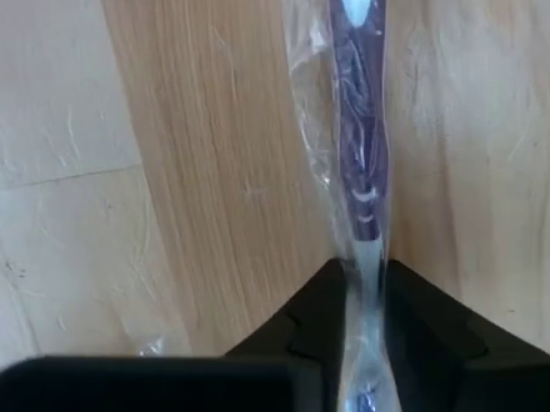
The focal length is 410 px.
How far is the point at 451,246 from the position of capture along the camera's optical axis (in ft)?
0.263

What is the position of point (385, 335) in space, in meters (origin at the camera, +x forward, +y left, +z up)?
(0.092, -0.026, -0.030)

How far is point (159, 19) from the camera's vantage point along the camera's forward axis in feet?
0.249

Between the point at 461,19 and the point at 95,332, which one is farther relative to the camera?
the point at 95,332

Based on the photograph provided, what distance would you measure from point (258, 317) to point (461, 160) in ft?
0.178

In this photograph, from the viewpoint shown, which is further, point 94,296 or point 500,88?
point 94,296

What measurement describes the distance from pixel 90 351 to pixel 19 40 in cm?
6.6

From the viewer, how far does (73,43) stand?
0.260ft

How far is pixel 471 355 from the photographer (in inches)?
2.18

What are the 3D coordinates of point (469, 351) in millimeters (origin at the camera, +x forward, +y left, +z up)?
(57, -29, -22)

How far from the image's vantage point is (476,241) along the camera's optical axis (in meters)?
0.079

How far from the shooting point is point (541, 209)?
0.076 meters

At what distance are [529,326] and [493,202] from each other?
0.101ft

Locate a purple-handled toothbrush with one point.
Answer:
(355, 167)

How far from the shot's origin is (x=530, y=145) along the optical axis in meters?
0.073

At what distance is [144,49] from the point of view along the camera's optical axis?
0.255 feet
